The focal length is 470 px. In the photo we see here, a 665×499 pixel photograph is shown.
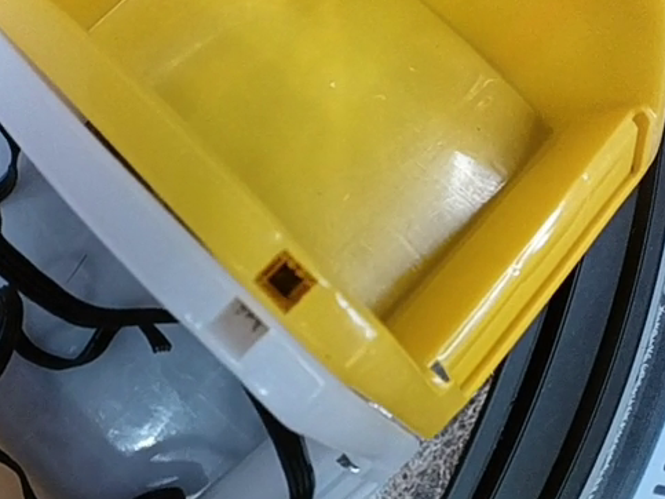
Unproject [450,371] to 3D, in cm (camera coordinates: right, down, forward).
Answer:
(2.8, 2.8, 10.5)

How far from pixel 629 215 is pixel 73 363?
0.677 ft

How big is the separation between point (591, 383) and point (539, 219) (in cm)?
8.5

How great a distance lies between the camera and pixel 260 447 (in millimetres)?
137

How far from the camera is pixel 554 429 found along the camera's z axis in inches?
5.98

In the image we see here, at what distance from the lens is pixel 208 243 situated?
0.07 metres

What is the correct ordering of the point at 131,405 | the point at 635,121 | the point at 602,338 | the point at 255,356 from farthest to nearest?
1. the point at 602,338
2. the point at 131,405
3. the point at 635,121
4. the point at 255,356

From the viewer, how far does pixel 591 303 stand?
0.15 metres

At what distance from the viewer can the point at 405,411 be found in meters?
0.09

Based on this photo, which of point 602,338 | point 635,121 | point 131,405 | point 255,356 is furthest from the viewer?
point 602,338

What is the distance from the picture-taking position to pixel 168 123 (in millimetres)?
68

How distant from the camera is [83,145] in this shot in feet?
0.21

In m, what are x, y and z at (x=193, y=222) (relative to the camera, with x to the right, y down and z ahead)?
(-0.020, -0.004, 0.067)

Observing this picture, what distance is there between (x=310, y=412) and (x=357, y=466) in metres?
0.04

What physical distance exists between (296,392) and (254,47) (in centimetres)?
11.9

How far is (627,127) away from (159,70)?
14.4 cm

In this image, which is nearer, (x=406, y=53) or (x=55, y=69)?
(x=55, y=69)

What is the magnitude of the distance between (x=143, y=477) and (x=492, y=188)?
0.491 feet

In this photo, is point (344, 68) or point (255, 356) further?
point (344, 68)

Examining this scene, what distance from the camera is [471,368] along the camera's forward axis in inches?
4.43

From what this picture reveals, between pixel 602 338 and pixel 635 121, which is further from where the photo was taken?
pixel 602 338

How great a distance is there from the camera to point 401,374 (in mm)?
79

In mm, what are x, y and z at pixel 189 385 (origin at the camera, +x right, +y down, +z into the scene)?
(-44, 42, 138)
